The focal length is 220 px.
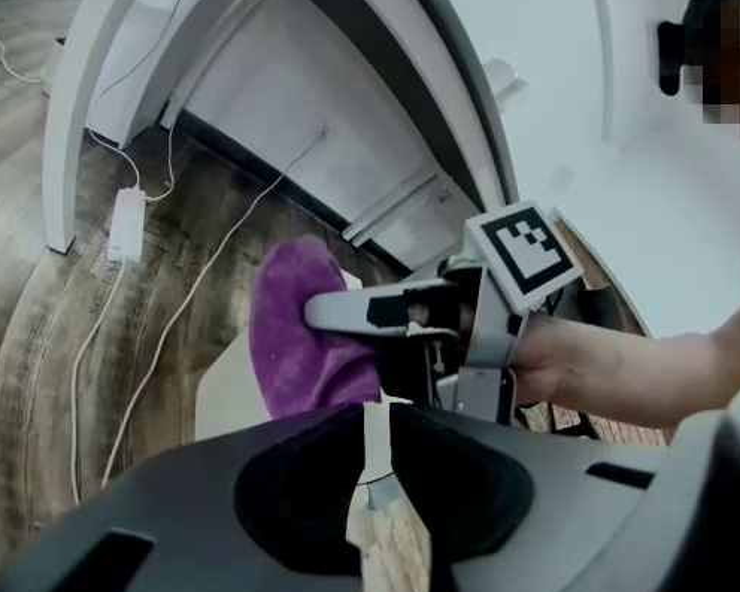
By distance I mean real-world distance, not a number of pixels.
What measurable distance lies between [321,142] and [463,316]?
3.644 feet

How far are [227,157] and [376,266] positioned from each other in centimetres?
110.8

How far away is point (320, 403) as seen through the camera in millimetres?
131

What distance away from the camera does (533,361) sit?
0.122 meters

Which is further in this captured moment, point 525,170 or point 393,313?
point 525,170

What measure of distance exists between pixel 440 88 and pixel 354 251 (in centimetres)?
119.7

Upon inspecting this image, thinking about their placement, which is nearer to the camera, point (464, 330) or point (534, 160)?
point (464, 330)

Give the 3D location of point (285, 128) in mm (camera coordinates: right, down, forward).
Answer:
(-373, -735, 828)

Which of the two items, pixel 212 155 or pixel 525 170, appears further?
pixel 525 170

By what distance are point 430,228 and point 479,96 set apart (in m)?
1.313

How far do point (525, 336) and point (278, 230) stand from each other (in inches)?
39.09

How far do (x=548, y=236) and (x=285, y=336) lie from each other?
189 mm

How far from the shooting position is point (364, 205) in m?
1.277

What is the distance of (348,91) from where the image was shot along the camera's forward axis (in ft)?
2.456

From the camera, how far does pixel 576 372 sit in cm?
11.5

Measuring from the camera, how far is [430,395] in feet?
0.461

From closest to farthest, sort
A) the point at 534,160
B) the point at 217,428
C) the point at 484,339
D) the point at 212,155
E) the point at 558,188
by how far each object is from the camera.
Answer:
the point at 484,339 → the point at 217,428 → the point at 212,155 → the point at 534,160 → the point at 558,188

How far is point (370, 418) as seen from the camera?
22.6 cm

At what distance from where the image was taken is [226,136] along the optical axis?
0.766 meters

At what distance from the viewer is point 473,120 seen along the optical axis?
29.1 cm

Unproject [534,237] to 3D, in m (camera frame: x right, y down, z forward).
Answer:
(0.105, -0.037, 0.123)

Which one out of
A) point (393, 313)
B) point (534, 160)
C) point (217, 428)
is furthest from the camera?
point (534, 160)

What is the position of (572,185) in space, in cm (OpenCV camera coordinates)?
(166.8, -91.7, 137.4)
